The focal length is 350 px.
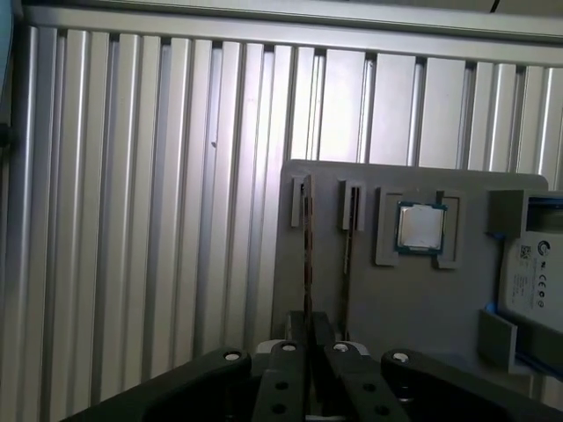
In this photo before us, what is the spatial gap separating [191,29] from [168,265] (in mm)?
181

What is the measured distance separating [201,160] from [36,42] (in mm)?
154

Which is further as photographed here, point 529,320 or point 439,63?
point 439,63

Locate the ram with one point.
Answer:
(307, 255)

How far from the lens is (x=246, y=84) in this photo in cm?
26.5

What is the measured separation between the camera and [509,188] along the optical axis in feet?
0.864

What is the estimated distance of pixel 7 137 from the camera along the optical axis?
25.5cm

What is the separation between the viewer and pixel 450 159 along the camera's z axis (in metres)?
0.267

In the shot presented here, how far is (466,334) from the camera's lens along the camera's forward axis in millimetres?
267

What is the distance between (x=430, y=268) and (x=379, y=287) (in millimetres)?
42

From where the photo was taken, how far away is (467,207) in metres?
0.263

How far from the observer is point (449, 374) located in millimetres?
101

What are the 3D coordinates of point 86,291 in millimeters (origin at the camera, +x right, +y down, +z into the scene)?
(-152, 60, 269)

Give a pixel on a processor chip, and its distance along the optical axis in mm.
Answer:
(420, 227), 252 mm

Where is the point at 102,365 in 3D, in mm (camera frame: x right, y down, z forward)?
(-142, 119, 271)

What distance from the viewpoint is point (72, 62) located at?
0.263m

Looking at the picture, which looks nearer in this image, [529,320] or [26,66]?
[529,320]

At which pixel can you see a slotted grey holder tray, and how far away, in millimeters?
(413, 300), 266 millimeters
